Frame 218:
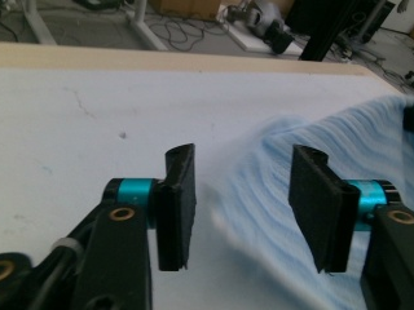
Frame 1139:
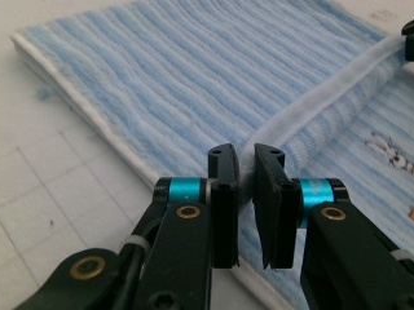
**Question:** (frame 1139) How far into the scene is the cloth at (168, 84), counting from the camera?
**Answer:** Approx. 7.1 inches.

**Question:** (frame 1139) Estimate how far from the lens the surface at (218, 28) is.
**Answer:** Approx. 9.2 inches.

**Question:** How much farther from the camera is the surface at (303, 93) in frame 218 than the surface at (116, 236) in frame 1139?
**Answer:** 10.1 inches.

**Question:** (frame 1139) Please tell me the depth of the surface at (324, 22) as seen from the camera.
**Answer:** Approx. 11.4 inches.

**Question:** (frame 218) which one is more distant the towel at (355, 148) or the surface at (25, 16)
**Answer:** The surface at (25, 16).

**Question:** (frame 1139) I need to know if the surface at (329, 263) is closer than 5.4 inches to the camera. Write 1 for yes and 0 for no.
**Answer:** 1

